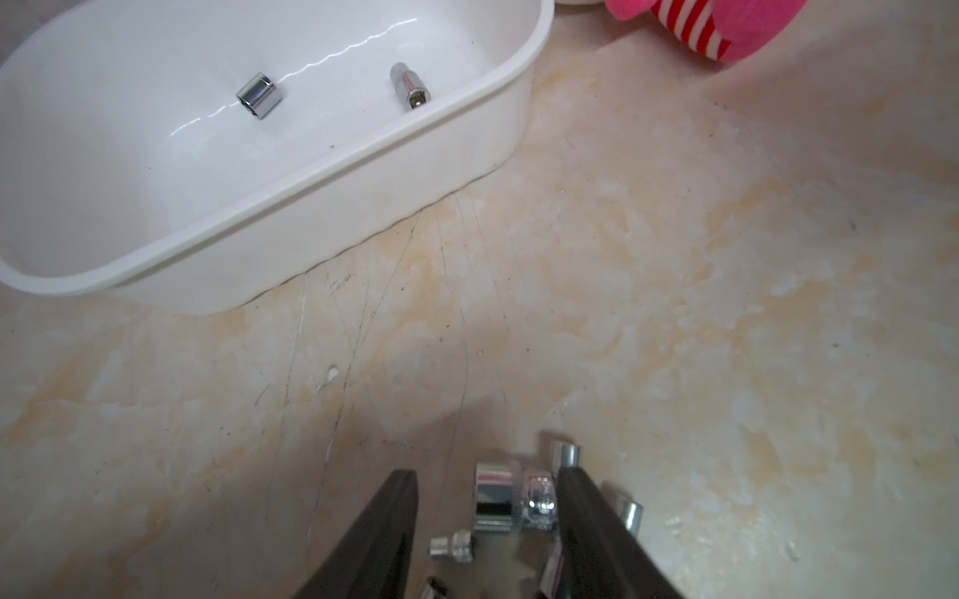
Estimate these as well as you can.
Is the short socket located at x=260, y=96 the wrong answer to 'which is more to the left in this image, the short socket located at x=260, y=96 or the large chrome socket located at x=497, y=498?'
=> no
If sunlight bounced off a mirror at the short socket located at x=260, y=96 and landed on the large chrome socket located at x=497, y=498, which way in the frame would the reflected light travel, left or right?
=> right
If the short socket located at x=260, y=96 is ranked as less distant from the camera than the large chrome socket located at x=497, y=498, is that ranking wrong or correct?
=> wrong
